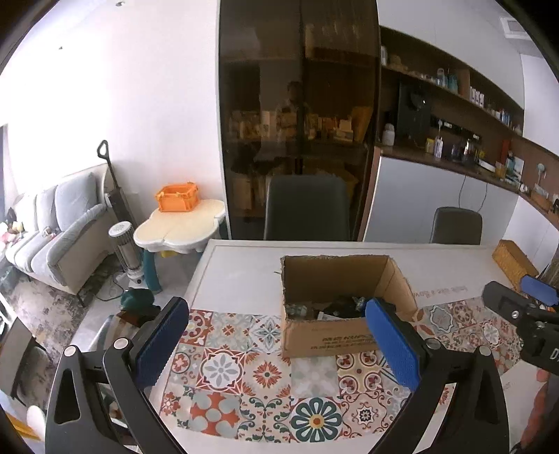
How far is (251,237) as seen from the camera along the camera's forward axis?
4.848 ft

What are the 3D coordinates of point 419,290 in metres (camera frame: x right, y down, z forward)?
(0.412, 0.154, 0.510)

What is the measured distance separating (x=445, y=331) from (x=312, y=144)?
3.532 ft

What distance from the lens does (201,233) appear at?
119.6 cm

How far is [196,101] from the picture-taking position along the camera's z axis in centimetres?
120.1

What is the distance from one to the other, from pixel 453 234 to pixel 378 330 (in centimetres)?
92.5

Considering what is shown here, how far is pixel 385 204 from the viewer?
108.4 centimetres

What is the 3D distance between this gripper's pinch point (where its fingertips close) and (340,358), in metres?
0.35

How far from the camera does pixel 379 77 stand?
79.0cm

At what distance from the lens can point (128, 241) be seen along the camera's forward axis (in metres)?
1.22

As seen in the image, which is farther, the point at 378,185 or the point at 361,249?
the point at 378,185

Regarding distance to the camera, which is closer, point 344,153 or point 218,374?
point 218,374

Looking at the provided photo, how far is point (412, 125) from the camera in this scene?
1105 mm

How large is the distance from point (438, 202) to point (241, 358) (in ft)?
4.34

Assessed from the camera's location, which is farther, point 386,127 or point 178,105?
point 178,105

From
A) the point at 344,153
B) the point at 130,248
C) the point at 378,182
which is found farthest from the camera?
the point at 130,248

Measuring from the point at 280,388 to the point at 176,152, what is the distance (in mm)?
1607

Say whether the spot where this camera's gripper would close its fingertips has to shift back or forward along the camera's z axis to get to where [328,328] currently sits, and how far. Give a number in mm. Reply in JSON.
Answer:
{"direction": "forward", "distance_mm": 173}

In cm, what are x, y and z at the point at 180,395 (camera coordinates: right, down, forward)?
(-18.4, 30.0, 29.5)

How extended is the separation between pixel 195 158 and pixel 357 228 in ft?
4.09

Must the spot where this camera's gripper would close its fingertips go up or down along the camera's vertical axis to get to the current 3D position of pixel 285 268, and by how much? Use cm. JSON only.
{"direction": "down", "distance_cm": 2.5}

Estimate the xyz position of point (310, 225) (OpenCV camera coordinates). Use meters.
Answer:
(0.151, -0.057, 0.980)

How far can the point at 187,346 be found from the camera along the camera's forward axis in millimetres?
391

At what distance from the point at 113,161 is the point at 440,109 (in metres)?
2.72

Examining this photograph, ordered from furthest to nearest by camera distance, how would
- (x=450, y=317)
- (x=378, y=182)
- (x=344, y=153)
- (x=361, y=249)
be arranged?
(x=344, y=153), (x=378, y=182), (x=361, y=249), (x=450, y=317)

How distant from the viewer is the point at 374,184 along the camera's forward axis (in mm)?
1052

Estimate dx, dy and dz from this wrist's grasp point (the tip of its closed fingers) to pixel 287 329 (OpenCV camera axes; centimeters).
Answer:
(1.6, 10.6, 17.6)
